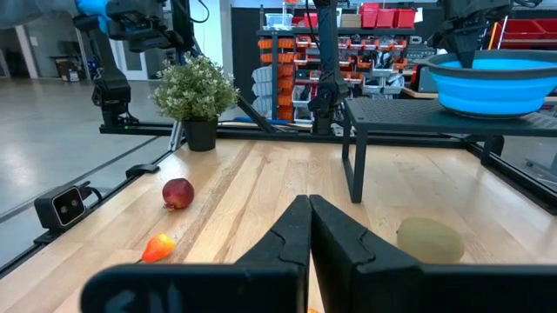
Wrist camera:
fingertips to the blue bowl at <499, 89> along approach axis:
12.2 inches
axial distance tip to the fruit at <178, 192>:
11.1 inches
the fruit at <178, 192> L/R of the fingertips:
Left
fingers-to-blue bowl vertical offset, tool frame:
Up by 0.3 inches
